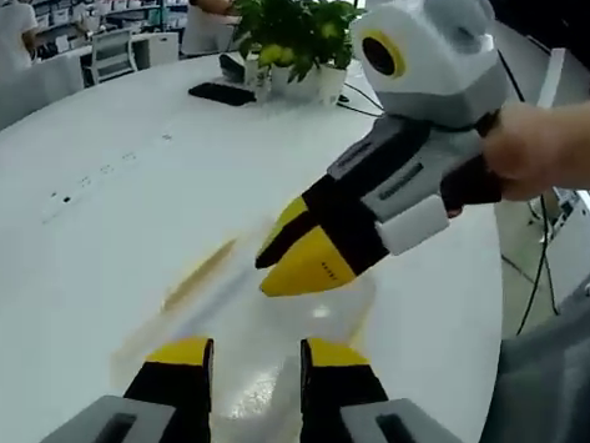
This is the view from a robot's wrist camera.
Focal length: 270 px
Q1. I'm trying to tell which is farther from the camera, pixel 46,97 or pixel 352,313.
A1. pixel 46,97

Q2. Need to know if pixel 301,154 is further from the camera than pixel 398,51.
A2. Yep

Q3. Does pixel 164,209 sit beyond the 26in mark from the camera?
A3. Nope

Q4. What is the distance between the camera and pixel 324,352? Use inches. Just the number.
A4. 3.9

Q5. How far does the camera sit from pixel 450,206? Use inches. Just the number.
A5. 4.4

Q6. I'd like to know the distance between pixel 324,352 and pixel 164,209. Use inches. Just the number.
A6. 10.3

